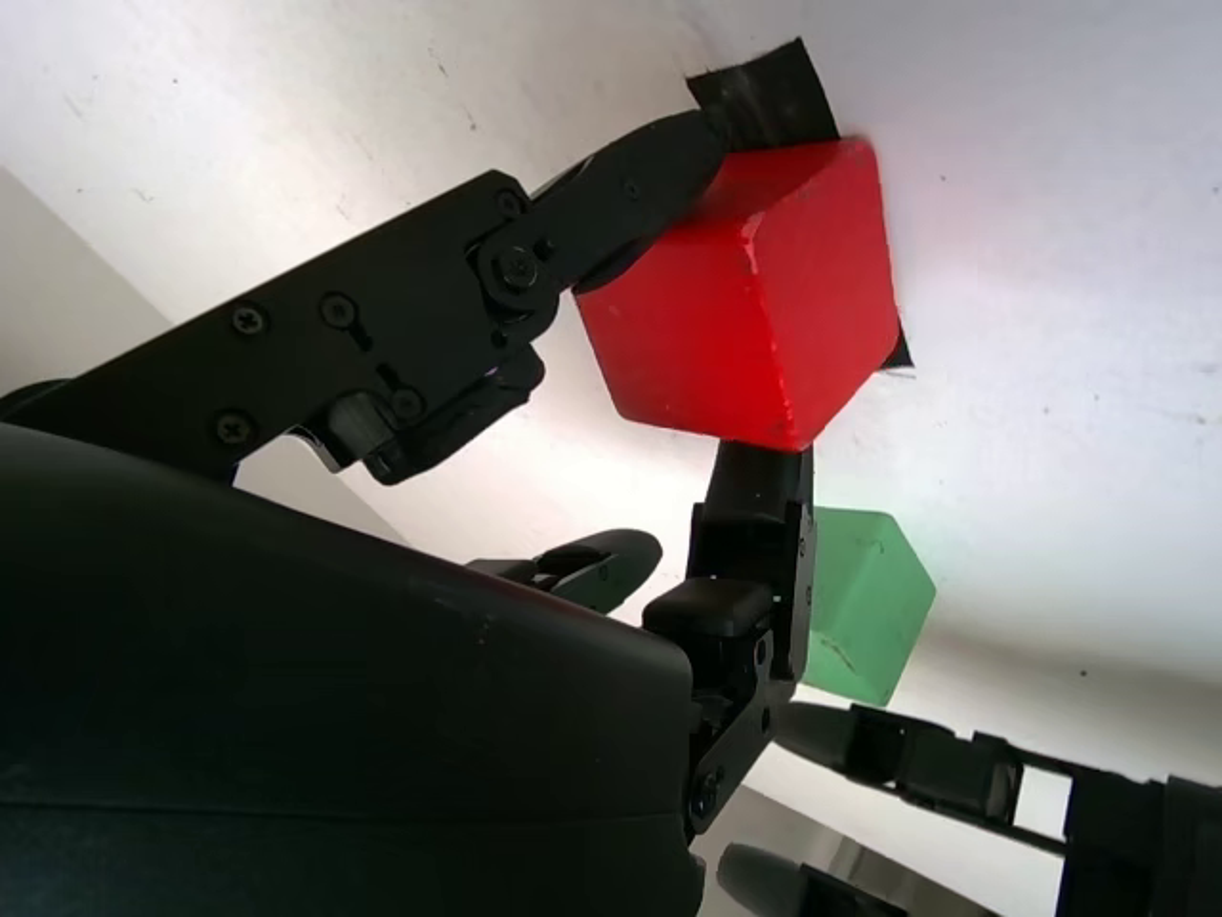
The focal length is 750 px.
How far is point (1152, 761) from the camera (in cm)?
28.7
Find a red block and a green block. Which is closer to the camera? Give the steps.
Red block: at (753, 319), depth ≈ 12.5 cm
Green block: at (871, 581), depth ≈ 24.6 cm
Depths: 12.5 < 24.6
Closer: red block
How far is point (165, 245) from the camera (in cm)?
45.3
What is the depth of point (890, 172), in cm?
15.2
